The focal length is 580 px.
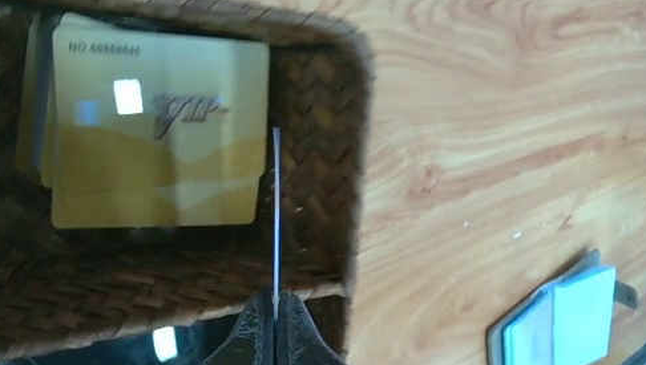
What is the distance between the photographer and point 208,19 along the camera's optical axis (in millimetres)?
183

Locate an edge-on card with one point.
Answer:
(275,210)

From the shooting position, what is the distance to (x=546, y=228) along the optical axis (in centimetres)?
47.6

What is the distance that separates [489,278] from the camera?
0.431m

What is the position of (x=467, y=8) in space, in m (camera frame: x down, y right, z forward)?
(-0.104, 0.086, 0.363)

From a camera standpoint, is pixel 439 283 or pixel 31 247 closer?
pixel 31 247

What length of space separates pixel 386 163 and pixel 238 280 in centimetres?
15.3

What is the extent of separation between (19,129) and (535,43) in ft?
1.131

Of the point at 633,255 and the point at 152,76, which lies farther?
the point at 633,255

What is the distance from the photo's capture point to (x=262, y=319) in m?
0.116

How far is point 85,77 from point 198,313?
0.088m

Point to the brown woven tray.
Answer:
(355, 163)

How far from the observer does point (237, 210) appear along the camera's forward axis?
24.0 cm

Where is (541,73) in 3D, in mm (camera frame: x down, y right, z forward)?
(-77, 155, 431)

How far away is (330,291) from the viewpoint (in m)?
0.211

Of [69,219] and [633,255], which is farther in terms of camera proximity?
[633,255]

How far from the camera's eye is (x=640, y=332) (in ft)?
2.176

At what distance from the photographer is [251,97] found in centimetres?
23.4

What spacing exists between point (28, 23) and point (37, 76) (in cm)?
2.2
